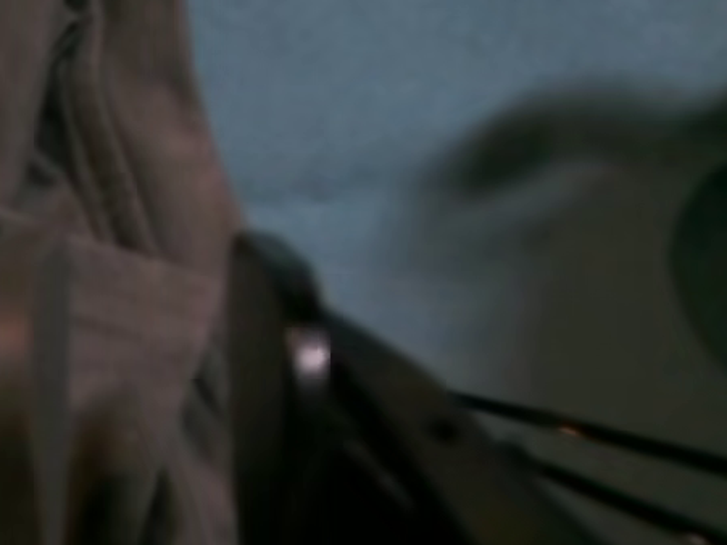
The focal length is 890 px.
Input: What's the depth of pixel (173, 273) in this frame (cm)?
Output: About 16.0 centimeters from the camera.
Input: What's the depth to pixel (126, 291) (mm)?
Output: Roughly 154 millimeters.
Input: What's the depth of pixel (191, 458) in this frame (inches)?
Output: 6.6 inches.
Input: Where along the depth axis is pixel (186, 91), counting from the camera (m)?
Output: About 0.189 meters.
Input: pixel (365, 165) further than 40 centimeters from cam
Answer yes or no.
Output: no
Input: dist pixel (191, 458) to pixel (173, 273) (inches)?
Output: Somewhere around 1.5 inches.
